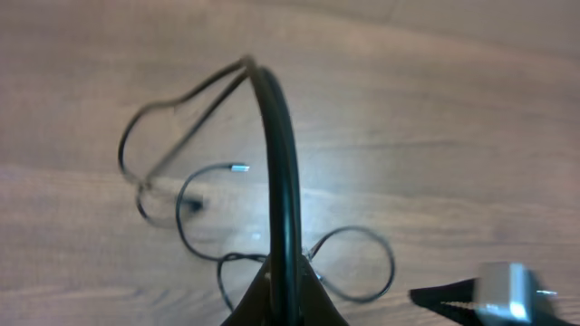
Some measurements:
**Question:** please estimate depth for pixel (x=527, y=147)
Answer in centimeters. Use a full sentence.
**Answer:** The range from the camera to pixel (x=527, y=147) is 61.5 centimeters.

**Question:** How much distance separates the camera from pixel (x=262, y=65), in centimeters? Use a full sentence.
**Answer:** The range from the camera to pixel (x=262, y=65) is 55.0 centimeters.

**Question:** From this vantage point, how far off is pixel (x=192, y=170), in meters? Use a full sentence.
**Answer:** Seen from the camera, pixel (x=192, y=170) lies at a depth of 0.478 meters.

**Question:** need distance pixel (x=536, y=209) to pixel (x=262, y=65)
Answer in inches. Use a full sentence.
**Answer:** Measured point to point, pixel (x=536, y=209) and pixel (x=262, y=65) are 24.0 inches apart.

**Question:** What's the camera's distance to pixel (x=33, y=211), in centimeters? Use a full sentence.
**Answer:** The estimated depth of pixel (x=33, y=211) from the camera is 42.3 centimeters.

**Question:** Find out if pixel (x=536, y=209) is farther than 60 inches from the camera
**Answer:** No

